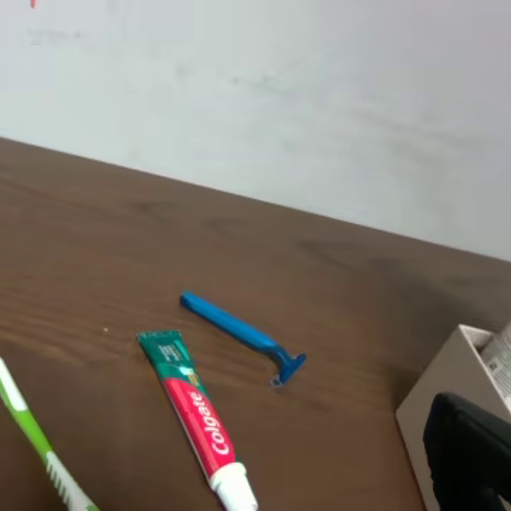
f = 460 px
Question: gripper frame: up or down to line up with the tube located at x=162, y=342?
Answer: Shift down.

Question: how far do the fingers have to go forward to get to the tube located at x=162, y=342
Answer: Around 0.202 m forward.

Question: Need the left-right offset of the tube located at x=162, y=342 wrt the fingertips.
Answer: From here, 0.024 m left.

